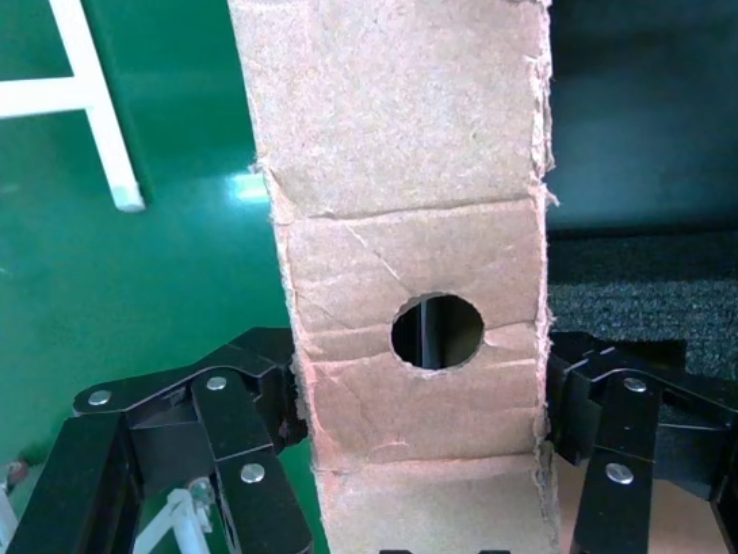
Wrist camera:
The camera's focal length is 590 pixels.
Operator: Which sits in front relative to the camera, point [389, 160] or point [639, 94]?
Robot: point [389, 160]
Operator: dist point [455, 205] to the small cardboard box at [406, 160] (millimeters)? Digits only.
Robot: 12
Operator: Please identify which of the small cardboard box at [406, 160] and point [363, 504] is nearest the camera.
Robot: small cardboard box at [406, 160]
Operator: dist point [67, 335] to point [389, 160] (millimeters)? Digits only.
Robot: 1572
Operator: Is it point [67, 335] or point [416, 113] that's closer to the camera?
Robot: point [416, 113]
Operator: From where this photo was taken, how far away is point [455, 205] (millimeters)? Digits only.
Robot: 111
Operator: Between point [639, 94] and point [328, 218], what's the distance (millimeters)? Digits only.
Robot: 365
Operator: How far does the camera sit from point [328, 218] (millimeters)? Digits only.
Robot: 113
